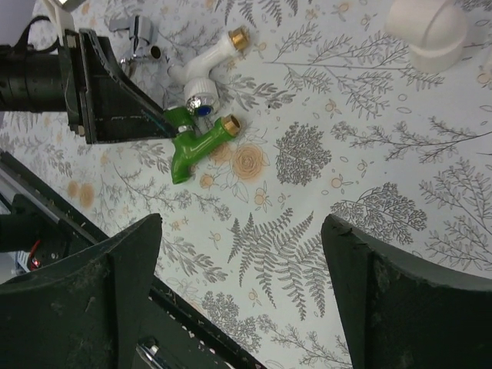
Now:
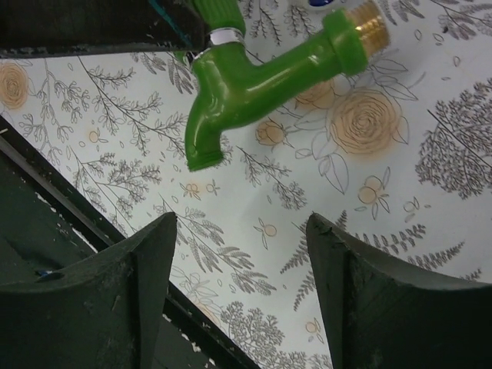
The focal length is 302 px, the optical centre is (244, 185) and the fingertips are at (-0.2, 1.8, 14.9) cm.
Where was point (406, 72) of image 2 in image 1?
[259, 130]
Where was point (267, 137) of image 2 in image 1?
[205, 184]
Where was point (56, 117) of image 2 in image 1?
[107, 205]
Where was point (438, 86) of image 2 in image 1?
[274, 132]
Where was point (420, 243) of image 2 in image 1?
[292, 219]
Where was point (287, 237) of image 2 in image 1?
[226, 238]
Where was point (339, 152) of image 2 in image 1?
[240, 180]
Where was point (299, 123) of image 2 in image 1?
[218, 171]
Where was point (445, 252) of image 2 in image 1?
[306, 220]
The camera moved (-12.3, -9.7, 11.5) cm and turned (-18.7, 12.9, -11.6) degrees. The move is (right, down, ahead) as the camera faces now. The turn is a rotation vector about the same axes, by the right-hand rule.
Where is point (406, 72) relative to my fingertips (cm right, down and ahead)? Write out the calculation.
Match in image 1: (259, 130)
Lens distortion: small
Corrected for the turn = (259, 130) rotated by (18.7, -12.9, 11.6) degrees = (211, 14)
Disparity in x = 211 - 406 = -195 px
Pixels from centre = 211 - 244 = -33 px
Depth = (focal length × move right - pixels from centre × move ahead) / disparity = (302 × (-12.3) - (-33) × 11.5) / (-195) = (-3714.6 - (-379.5)) / (-195) = -3335.1 / (-195) = 17.1 cm
Right of the camera ≈ 9.3 cm
Down from the camera ≈ -6.5 cm
From the fingertips = (right, down, depth) - fingertips = (9.3, -6.5, 17.1) - (-0.2, 1.8, 14.9) = (9.5, -8.3, 2.2) cm
Between the fingers? no
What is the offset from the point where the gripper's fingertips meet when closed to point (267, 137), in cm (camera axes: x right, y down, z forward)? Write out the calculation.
Match in image 1: (205, 184)
Lens distortion: small
Corrected for the turn = (205, 184) rotated by (18.7, -12.9, 11.6) degrees = (139, 62)
Disparity in x = 139 - 267 = -128 px
Pixels from centre = 139 - 244 = -105 px
Depth = (focal length × move right - pixels from centre × move ahead) / disparity = (302 × (-12.3) - (-105) × 11.5) / (-128) = (-3714.6 - (-1207.5)) / (-128) = -2507.1 / (-128) = 19.6 cm
Right of the camera = (x - centre x) × depth / focal length = (267 - 244) × 19.6 / 302 = 1.5 cm
Down from the camera = (y - centre y) × depth / focal length = (137 - 185) × 19.6 / 302 = -3.1 cm
From the fingertips = (right, down, depth) - fingertips = (1.5, -3.1, 19.6) - (-0.2, 1.8, 14.9) = (1.7, -4.9, 4.7) cm
Between the fingers? no
